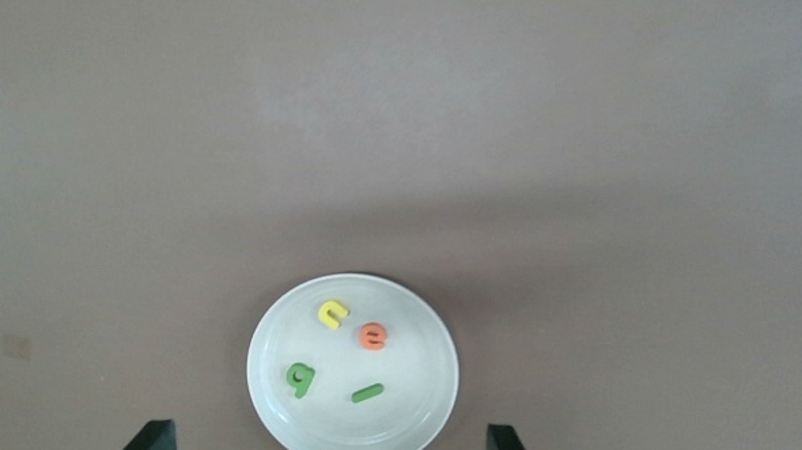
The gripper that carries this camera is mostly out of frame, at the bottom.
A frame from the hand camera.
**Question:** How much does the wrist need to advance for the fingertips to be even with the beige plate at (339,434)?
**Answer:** approximately 0.338 m

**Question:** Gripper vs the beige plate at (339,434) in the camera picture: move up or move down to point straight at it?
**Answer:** down

